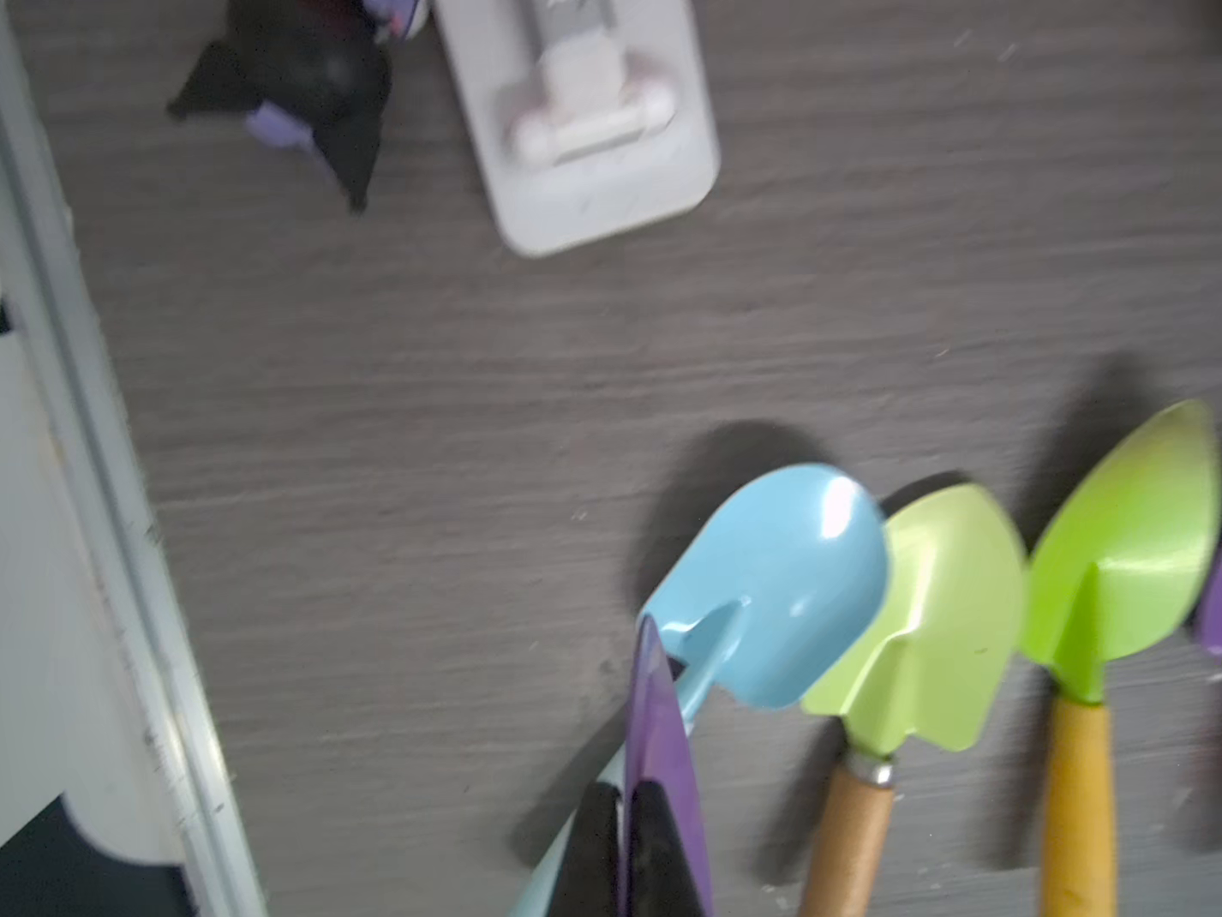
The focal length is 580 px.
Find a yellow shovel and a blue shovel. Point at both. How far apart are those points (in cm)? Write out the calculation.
Yellow shovel: pixel (914, 680), depth: about 22.5 cm
Blue shovel: pixel (765, 597), depth: about 20.6 cm
Offset in the image plane: about 7.2 cm
Depth offset = 22.5 - 20.6 = 1.9 cm
Total distance = sqrt(offset in the image plane^2 + depth offset^2) = sqrt(7.2^2 + 1.9^2) = 7.4 cm
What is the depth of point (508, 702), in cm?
21.9
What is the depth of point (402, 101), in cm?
16.5
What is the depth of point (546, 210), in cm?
15.9
